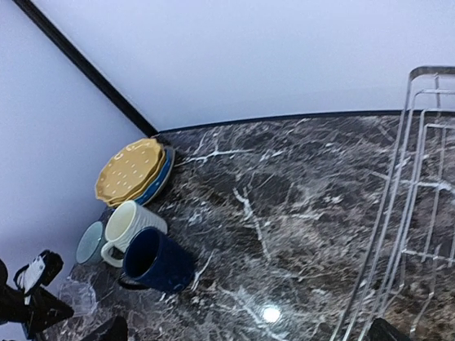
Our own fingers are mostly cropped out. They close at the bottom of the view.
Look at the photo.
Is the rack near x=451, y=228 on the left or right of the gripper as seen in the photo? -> Right.
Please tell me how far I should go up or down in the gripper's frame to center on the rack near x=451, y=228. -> Down 2.4 inches.
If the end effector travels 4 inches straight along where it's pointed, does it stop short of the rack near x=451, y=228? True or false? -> True.
